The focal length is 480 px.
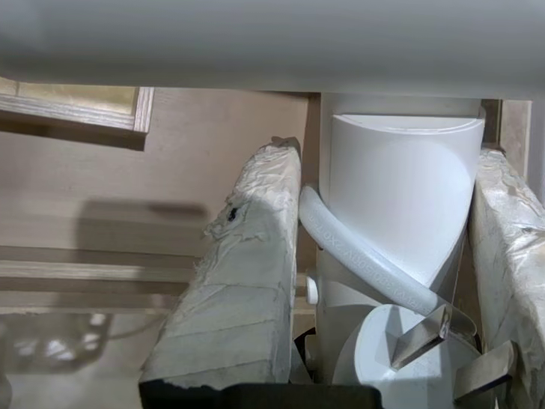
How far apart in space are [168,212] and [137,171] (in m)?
0.074

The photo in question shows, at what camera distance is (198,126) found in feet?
2.507

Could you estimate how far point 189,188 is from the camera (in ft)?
2.497

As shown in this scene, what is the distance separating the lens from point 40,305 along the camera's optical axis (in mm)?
513

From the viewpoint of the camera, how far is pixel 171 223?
0.754 m

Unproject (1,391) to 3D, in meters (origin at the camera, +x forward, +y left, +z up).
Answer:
(0.914, 0.460, -0.321)

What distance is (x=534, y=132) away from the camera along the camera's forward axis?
22.35 inches

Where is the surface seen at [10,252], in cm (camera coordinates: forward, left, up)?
(65.8, 32.5, -5.9)

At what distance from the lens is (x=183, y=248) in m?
0.760

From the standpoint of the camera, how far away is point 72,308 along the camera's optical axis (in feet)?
1.716

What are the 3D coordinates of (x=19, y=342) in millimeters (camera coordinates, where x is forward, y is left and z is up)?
(922, 438, -241)

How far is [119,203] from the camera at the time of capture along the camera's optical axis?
72.9cm

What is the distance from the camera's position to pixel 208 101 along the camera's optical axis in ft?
2.519
